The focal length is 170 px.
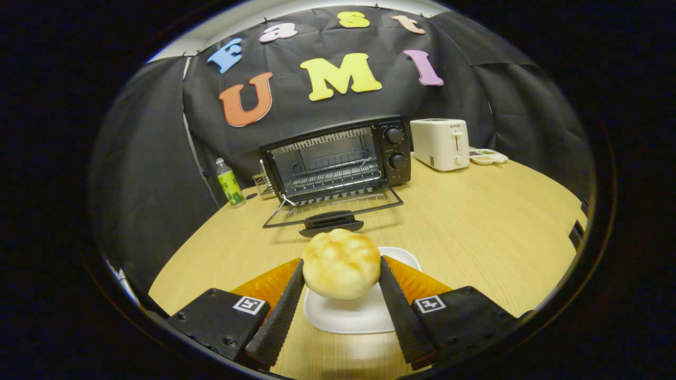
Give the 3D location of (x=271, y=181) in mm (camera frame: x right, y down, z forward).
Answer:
(-167, -41, 385)

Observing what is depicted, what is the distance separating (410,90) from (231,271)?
99.6 centimetres

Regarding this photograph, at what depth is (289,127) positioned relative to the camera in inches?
27.32

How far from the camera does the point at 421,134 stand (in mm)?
460

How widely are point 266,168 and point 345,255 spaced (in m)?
0.33

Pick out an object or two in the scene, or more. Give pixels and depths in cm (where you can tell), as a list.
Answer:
- white plate (354, 314): 14.0 cm
- small dish (488, 155)
- small wire rack (262, 184)
- bun (341, 263): 11.7 cm
- white toaster (440, 143): 38.9 cm
- green-labelled bottle (229, 182): 50.8 cm

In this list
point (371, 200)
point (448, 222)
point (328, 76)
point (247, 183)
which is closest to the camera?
point (448, 222)

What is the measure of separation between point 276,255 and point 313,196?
0.632 ft

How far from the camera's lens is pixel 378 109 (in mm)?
674

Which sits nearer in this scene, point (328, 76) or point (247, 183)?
point (328, 76)

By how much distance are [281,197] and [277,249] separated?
6.40 inches

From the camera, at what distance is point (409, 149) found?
1.170 ft

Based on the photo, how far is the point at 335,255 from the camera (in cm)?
12.2

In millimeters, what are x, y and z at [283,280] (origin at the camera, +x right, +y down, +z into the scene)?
(-40, 66, 102)

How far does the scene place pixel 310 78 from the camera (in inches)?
24.67

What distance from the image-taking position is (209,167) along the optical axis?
74.0cm

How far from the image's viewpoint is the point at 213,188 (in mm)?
794

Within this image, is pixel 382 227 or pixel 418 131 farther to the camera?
pixel 418 131
